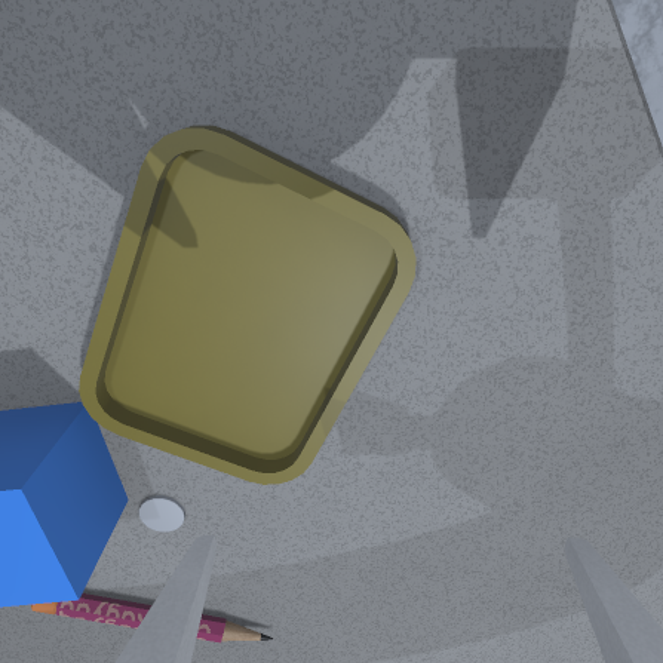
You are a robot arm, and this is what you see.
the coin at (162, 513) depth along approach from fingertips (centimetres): 8.2
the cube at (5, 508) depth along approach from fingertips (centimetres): 3.6
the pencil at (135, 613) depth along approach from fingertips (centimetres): 7.3
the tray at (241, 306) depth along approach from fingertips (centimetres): 8.6
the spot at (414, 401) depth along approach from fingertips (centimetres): 8.8
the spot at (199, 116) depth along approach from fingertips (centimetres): 9.2
